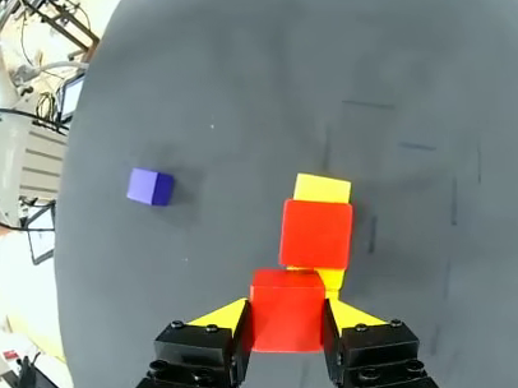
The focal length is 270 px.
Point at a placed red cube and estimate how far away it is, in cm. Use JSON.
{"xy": [315, 239], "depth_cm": 11.6}
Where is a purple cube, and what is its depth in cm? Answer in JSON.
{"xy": [151, 186], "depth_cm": 21.1}
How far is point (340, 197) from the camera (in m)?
0.147
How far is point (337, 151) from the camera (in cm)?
23.7
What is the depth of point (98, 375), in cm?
23.6
